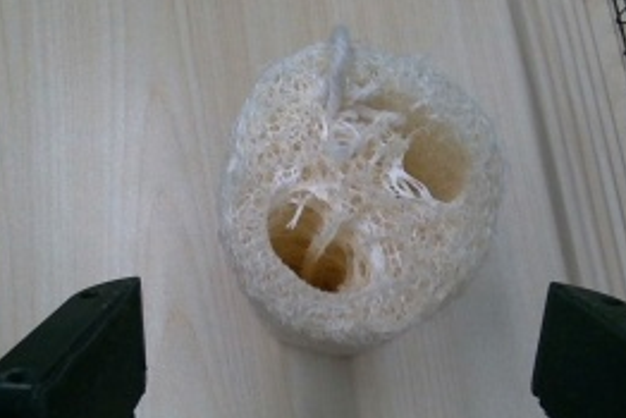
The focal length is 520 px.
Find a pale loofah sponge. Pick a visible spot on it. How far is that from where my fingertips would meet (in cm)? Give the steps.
Where the fingertips would meet: at (329, 297), depth ≈ 11.2 cm
Pale loofah sponge: at (361, 189), depth ≈ 10.6 cm
Forward = object depth − fingertip depth = 10.6 − 11.2 = -0.6 cm
Right of the fingertips ≈ 0.6 cm
Down from the fingertips ≈ -2.2 cm
Total distance = √(forward² + right² + down²) = √((-0.6)² + 0.6² + (-2.2)²) = 2.4 cm
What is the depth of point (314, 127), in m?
0.105
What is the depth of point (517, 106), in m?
0.192
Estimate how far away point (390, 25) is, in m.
0.199
